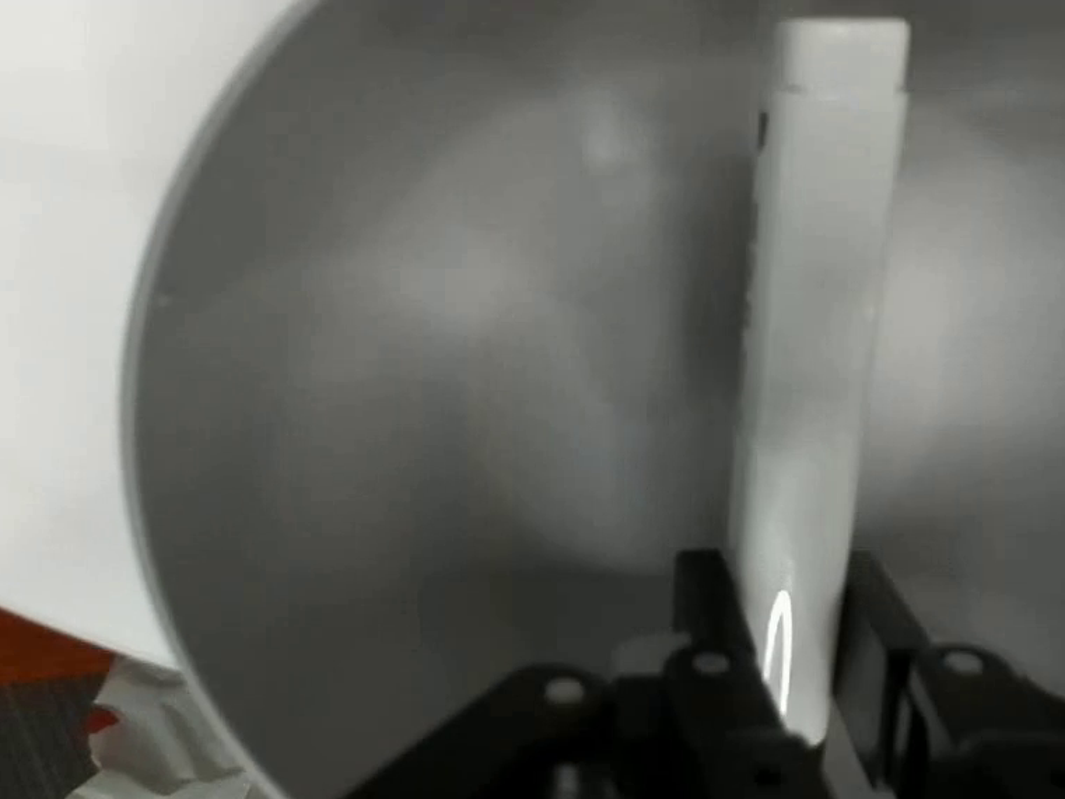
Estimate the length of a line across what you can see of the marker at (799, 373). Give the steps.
Real size ≈ 1.7 cm
Opposite edges: (744, 366), (863, 382)
Apparent size = √((863 - 744)² + (382 - 366)²) = 120 px
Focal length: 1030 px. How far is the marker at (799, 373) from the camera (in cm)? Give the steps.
Distance from the camera = focal length × real size / apparent size = 1030 × 1.7 / 120 = 14.6 cm
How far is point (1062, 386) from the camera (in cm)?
19.2
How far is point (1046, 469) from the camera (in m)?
0.20
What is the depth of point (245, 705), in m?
0.15
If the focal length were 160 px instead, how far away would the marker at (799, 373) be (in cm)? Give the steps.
Distance from the camera = focal length × real size / apparent size = 160 × 1.7 / 120 = 2.3 cm
